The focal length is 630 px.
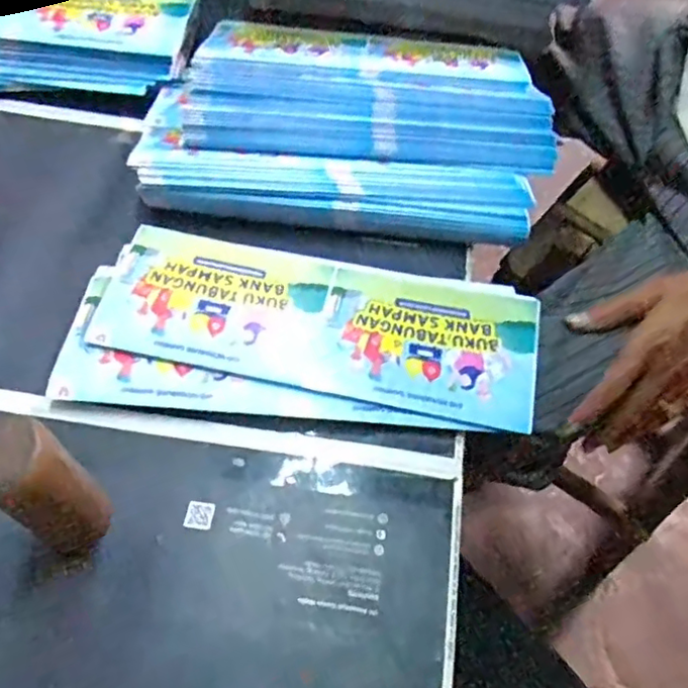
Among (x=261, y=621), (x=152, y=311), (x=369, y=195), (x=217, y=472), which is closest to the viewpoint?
(x=261, y=621)

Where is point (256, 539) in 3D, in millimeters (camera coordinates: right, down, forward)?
(-53, 119, 380)

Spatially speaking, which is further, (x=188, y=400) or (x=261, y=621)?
(x=188, y=400)

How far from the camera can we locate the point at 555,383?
1.816 ft

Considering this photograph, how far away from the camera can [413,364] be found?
1.426 ft

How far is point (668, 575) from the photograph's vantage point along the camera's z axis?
1144mm

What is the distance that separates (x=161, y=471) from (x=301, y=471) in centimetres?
8.8

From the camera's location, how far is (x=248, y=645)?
0.356 metres

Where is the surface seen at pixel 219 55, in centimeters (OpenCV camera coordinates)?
(-11.7, -27.2, 60.3)

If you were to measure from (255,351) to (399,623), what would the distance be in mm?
198

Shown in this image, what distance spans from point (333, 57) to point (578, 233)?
13.34 inches

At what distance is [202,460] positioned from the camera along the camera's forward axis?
1.316ft

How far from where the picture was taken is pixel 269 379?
425mm

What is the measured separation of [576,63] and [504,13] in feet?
0.491

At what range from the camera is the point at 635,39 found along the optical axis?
70.9 centimetres

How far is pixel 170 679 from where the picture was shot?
35.0 centimetres

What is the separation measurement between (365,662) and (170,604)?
0.118m

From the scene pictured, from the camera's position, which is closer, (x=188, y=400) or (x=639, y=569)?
(x=188, y=400)

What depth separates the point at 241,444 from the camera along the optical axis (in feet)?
1.336

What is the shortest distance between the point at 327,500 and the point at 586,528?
911 millimetres

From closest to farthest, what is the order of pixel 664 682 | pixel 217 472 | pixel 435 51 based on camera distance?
pixel 217 472 < pixel 435 51 < pixel 664 682

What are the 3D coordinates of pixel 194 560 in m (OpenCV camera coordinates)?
(-0.089, 0.129, 0.373)

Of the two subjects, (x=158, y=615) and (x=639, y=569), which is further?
(x=639, y=569)
